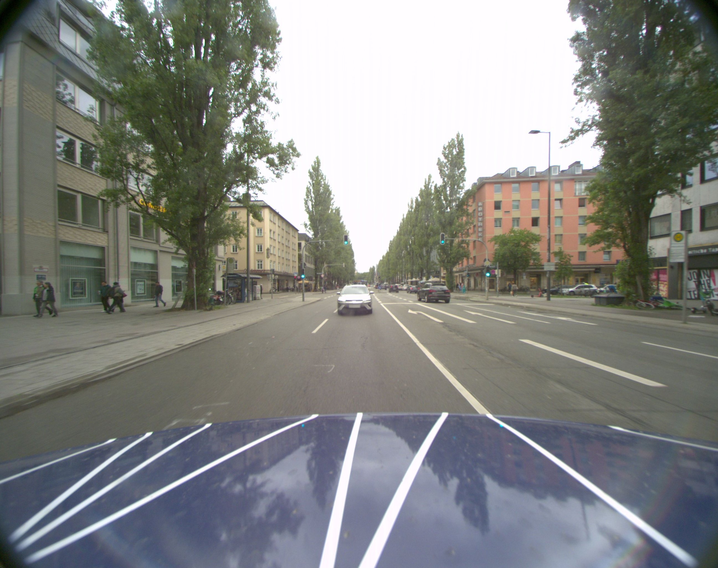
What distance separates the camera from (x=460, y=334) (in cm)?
792

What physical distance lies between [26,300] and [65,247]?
3665 millimetres

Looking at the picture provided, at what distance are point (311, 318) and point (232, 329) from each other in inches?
144

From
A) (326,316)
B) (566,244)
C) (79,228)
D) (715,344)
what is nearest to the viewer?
(715,344)

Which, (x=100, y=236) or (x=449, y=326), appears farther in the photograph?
(x=100, y=236)

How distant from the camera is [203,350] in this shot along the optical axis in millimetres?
6784

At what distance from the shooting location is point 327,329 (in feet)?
31.1

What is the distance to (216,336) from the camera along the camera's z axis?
27.9 feet

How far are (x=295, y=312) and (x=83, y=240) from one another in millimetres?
13846

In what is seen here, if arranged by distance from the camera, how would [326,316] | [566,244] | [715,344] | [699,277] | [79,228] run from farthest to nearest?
[566,244], [699,277], [79,228], [326,316], [715,344]

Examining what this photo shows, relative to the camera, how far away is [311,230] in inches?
2195

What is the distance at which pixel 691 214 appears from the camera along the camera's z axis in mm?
18065

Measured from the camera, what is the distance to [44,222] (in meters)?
13.7

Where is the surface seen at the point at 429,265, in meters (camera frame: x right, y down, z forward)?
(16.58, -5.09, 60.36)

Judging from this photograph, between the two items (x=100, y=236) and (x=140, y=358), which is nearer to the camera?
(x=140, y=358)

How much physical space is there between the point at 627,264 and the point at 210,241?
24.5 m

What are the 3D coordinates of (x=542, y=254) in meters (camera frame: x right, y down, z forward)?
(29.94, -5.26, 41.45)

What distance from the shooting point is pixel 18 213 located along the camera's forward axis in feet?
41.6

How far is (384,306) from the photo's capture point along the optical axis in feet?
58.4

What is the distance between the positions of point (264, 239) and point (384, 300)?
102ft

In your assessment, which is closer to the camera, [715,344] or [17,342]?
[715,344]

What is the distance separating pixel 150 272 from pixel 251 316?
14.0 metres

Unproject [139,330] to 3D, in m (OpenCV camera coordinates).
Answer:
(-8.30, 1.65, 9.46)
